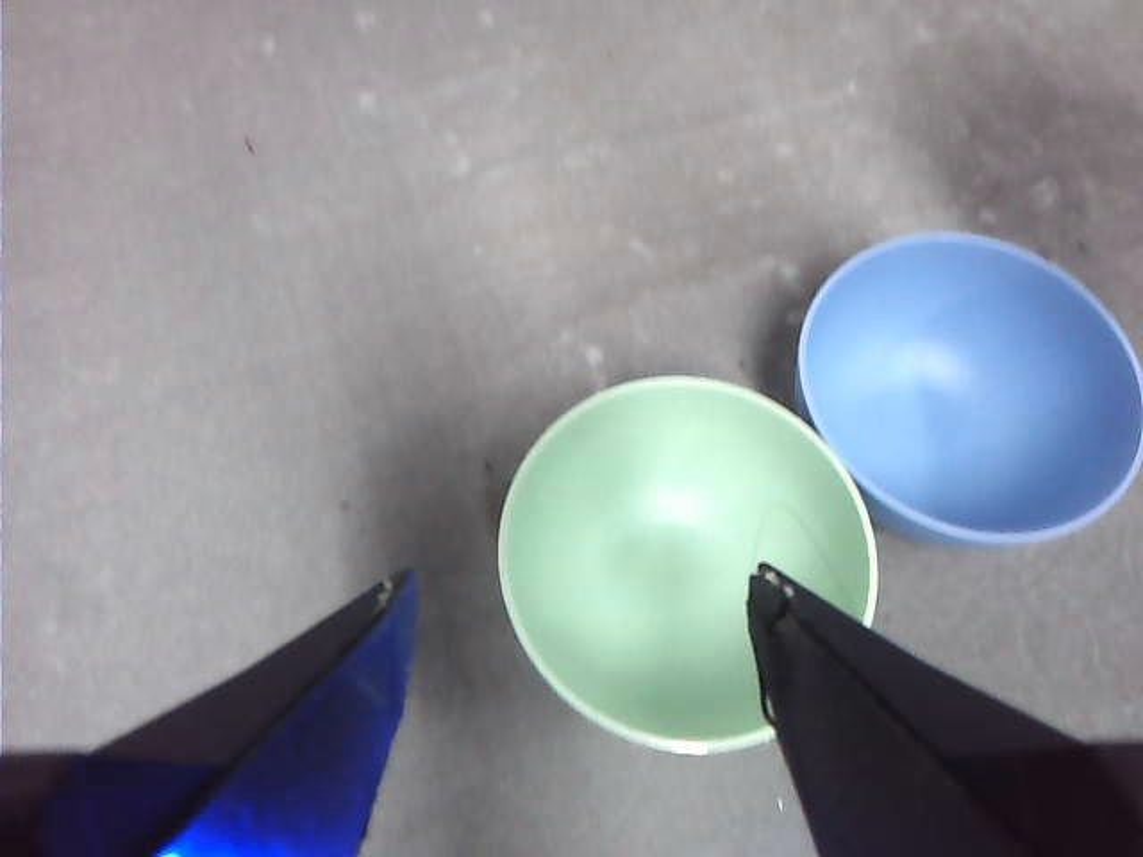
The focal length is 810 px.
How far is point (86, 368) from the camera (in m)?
0.451
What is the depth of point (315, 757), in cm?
9.4
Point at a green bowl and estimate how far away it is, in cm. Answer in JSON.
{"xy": [688, 557], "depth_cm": 39.2}
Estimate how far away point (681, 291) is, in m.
0.472
